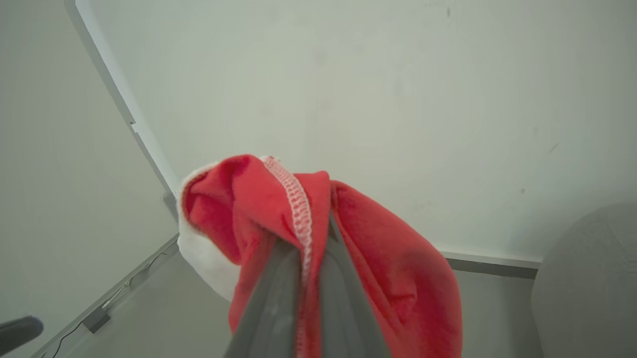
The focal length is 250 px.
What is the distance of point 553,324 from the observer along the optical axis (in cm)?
36.6

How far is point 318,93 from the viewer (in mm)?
519

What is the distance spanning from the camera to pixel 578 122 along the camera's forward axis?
0.36 meters

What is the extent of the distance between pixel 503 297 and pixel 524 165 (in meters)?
0.31

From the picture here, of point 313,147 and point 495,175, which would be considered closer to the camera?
point 495,175

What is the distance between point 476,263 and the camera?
1.847 feet

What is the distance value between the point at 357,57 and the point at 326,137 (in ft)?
0.59

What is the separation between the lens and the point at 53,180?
1.885 ft

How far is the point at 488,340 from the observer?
47.3cm

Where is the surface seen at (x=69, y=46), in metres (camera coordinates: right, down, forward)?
(-0.632, -0.380, 0.564)

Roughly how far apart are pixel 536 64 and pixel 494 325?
1.625 feet

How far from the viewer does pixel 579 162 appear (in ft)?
1.26

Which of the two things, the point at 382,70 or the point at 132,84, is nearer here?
the point at 382,70

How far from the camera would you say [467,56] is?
14.92 inches

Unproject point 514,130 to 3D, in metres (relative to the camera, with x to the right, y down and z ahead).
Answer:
(0.335, -0.115, 0.403)

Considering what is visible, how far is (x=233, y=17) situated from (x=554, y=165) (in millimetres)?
691

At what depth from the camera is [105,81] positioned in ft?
2.11

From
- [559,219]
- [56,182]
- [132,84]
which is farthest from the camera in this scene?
[132,84]

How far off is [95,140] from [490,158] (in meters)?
0.96

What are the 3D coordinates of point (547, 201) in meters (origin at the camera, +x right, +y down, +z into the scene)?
(0.430, 0.009, 0.438)

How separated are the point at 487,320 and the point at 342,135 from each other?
51.2 centimetres

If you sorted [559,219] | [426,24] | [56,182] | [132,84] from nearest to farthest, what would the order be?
[426,24]
[559,219]
[56,182]
[132,84]

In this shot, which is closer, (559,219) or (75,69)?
(559,219)
